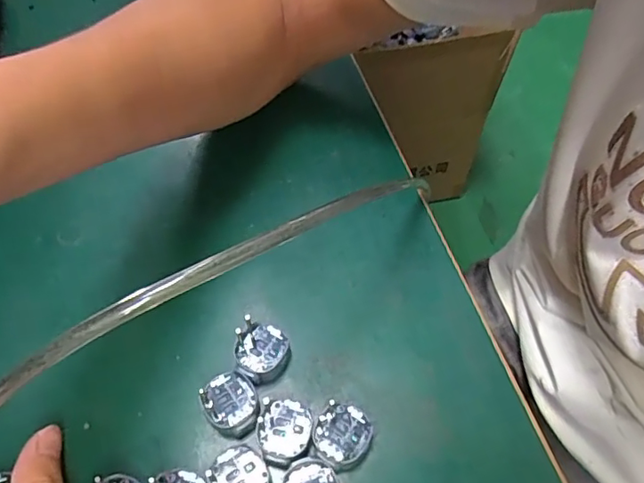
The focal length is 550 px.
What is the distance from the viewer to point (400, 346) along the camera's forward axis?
277 mm

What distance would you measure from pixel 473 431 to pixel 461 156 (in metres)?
0.946

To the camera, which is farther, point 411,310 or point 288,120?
point 288,120

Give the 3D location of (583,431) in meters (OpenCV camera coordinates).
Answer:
(0.189, 0.138, 0.395)

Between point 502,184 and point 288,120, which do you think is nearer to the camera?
point 288,120

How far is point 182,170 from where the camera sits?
33.3 cm

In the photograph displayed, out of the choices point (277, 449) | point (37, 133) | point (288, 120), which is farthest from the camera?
point (288, 120)

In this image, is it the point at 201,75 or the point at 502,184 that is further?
the point at 502,184

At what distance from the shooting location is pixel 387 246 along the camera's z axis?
309 mm

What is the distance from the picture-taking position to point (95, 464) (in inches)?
9.69

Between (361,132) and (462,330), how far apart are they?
149 mm

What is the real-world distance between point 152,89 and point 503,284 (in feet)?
1.172

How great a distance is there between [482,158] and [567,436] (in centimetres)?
97.0

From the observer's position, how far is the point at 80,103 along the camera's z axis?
0.594ft

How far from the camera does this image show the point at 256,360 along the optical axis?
26.6 centimetres

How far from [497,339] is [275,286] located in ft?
0.783

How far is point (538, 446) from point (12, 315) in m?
0.271

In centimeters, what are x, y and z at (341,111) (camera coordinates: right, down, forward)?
(1.3, -8.7, 36.5)

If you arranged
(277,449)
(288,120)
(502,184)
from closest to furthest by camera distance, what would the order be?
(277,449)
(288,120)
(502,184)

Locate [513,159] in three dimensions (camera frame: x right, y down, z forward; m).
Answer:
(0.454, -0.194, 1.294)

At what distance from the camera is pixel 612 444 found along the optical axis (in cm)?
38.9

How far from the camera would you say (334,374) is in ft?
0.888

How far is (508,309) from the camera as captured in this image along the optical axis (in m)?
0.461
